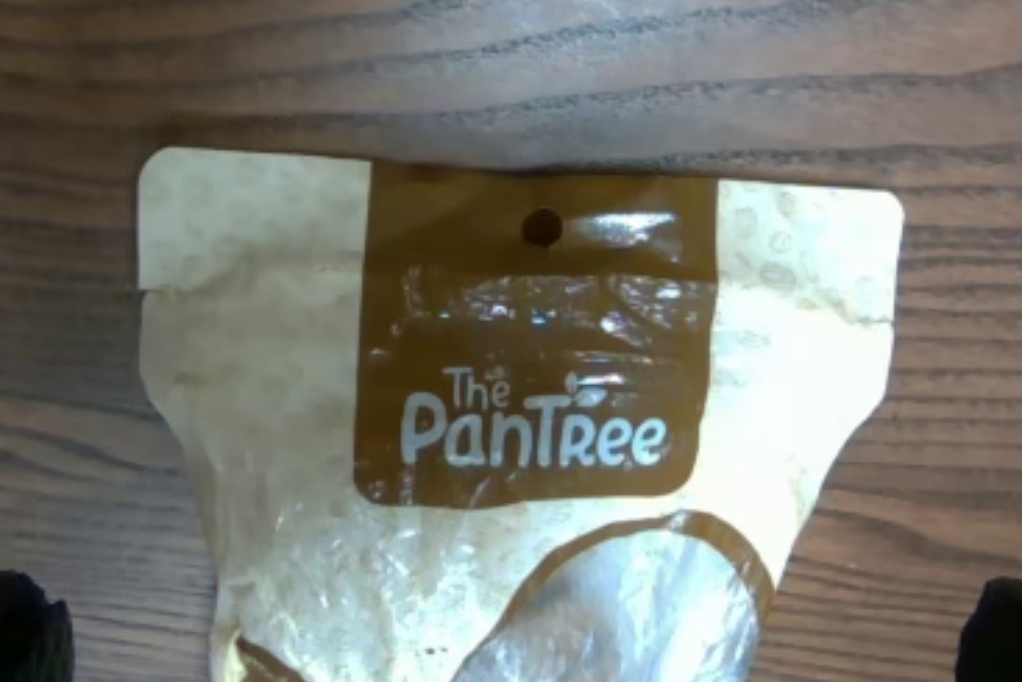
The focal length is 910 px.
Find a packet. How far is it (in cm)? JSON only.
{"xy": [516, 385], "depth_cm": 17.3}
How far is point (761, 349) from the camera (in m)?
0.183
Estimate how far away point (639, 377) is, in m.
0.177
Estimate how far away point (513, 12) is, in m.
0.178
